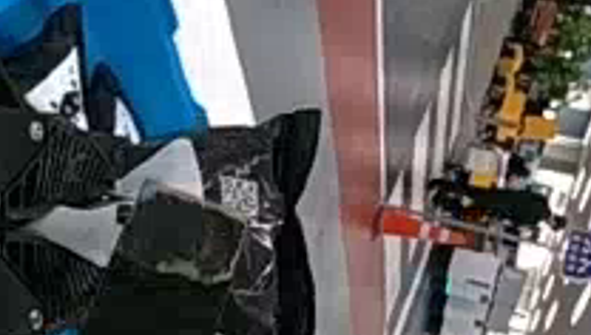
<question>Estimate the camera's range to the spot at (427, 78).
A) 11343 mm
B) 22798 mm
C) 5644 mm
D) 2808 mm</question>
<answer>C</answer>
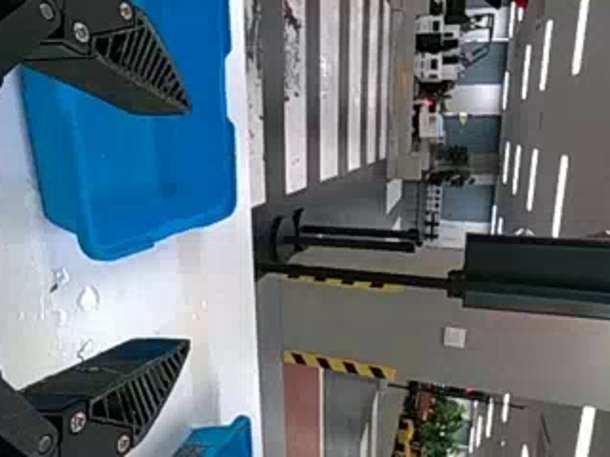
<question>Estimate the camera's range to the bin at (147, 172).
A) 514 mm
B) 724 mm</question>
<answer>A</answer>
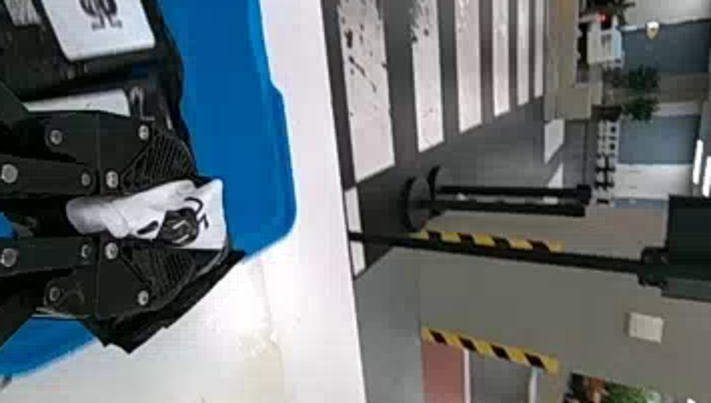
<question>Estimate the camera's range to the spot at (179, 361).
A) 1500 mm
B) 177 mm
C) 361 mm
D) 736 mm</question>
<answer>C</answer>
